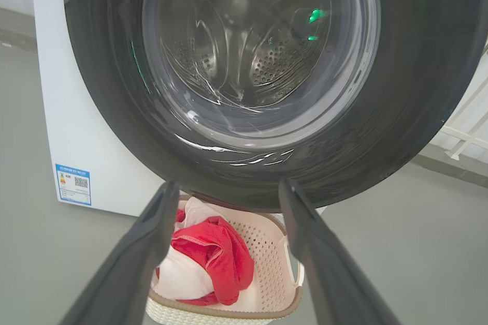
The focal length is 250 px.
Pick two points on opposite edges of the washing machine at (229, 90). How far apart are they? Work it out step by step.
True size: about 63.3 cm
Opposite edges: (42, 90), (464, 90)
Apparent size = 464 - 42 = 422 px
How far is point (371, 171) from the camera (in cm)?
37.6
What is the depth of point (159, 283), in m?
0.48
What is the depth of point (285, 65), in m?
0.44
